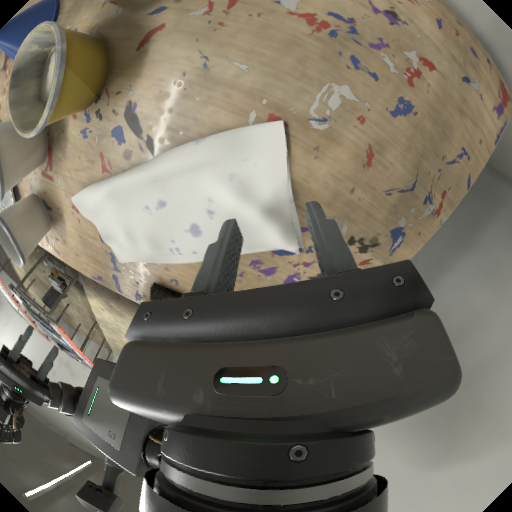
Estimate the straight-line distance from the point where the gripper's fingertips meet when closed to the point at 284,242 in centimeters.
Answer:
5.4

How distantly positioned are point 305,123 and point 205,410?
0.589 feet

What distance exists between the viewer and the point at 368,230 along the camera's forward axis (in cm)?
19.0

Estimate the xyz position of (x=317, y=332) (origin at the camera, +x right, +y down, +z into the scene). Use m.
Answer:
(0.017, 0.021, 0.052)

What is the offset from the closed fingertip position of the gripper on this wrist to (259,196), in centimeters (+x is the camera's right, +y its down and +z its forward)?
(-0.9, -2.8, 2.8)

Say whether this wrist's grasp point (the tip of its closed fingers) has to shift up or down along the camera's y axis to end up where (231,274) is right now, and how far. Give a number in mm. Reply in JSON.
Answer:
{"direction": "down", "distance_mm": 36}

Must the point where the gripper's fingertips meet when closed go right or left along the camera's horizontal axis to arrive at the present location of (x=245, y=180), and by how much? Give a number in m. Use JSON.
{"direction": "left", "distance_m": 0.021}

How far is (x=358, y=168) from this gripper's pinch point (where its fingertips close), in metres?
0.092

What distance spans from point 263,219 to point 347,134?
4.25 inches

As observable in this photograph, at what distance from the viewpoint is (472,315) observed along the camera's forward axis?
22.2 centimetres

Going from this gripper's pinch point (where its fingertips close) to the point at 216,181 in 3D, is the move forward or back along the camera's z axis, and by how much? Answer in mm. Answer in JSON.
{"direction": "forward", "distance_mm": 22}

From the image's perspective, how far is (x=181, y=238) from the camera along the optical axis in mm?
220

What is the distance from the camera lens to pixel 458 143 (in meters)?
0.109

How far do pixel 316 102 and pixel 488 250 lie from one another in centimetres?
44.0

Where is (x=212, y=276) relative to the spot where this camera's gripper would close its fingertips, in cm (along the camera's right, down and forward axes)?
(-3.4, 3.6, -4.7)

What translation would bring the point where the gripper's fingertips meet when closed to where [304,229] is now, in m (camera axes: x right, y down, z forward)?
(0.036, -0.001, 0.050)

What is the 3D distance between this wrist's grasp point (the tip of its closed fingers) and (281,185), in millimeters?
41

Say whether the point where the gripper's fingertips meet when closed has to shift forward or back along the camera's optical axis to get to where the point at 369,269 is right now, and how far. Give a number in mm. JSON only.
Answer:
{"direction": "back", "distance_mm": 90}

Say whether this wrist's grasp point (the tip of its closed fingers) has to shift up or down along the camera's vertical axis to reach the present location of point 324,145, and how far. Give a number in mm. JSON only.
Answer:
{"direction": "up", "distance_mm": 65}

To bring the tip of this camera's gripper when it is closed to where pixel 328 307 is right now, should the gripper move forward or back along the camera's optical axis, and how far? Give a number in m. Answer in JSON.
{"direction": "back", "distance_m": 0.095}
